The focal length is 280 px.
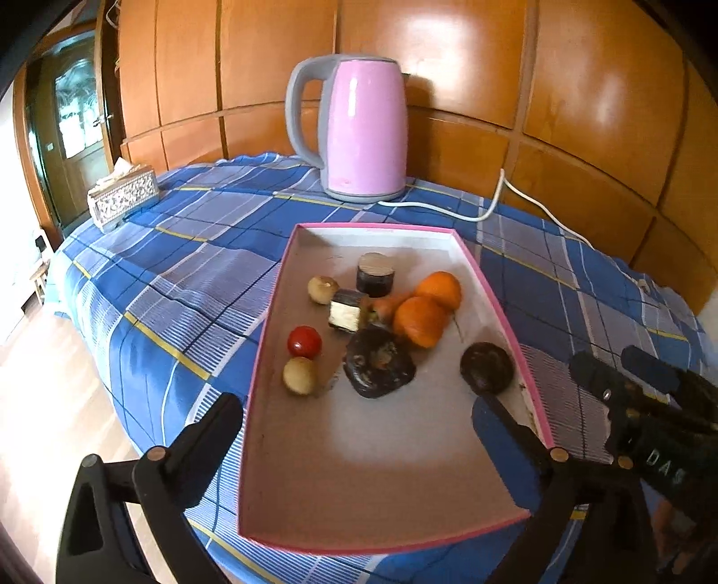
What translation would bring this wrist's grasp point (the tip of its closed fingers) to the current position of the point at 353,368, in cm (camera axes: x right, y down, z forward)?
(-0.2, 0.1, 4.5)

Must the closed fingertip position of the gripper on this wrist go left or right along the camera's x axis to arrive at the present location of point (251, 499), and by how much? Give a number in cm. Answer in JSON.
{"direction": "left", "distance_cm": 5.9}

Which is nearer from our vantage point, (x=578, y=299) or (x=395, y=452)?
(x=395, y=452)

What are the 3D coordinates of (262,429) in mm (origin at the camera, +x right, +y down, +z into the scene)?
(-61, 75, 159)

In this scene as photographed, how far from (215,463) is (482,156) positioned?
0.597 metres

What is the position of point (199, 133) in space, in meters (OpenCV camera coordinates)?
(-0.501, -0.573, 0.638)

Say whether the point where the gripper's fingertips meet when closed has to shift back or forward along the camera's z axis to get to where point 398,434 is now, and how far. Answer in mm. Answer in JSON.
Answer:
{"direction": "forward", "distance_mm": 36}

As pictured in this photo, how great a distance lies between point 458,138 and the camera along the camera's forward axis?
439mm

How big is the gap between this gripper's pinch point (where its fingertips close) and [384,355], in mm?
52

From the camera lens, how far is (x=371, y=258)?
25.5 centimetres

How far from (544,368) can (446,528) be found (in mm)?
168

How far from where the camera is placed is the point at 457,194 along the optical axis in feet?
1.530

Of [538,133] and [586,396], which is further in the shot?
[538,133]

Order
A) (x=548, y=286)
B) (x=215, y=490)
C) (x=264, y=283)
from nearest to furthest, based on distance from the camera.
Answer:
(x=215, y=490) < (x=264, y=283) < (x=548, y=286)

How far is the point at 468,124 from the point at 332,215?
0.342 meters

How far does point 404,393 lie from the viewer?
7.41 inches

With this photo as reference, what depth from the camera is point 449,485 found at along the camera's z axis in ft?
0.462

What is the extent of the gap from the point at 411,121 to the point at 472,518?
61.2cm

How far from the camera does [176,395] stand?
0.182 metres

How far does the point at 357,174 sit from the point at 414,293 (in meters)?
0.248

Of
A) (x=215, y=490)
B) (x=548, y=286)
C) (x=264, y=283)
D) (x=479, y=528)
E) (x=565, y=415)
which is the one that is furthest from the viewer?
(x=548, y=286)

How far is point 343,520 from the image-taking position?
12.6 cm

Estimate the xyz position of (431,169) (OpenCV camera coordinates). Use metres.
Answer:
(0.158, -0.300, 0.507)

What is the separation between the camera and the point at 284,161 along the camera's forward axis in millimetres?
580

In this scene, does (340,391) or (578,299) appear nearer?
(340,391)

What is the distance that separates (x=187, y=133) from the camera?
25.62 inches

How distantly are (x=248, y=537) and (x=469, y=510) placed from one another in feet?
0.424
